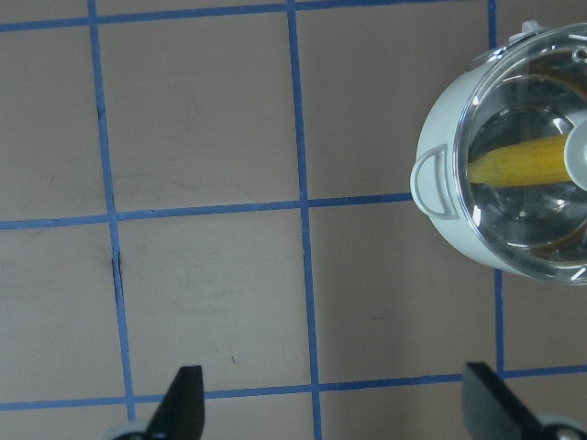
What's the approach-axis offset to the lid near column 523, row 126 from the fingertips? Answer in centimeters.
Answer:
34.3 centimeters
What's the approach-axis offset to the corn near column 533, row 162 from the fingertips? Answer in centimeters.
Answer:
28.7 centimeters
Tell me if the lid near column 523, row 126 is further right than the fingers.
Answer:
Yep
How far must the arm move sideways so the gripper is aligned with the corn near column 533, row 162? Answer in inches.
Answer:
Right: 9.1 inches
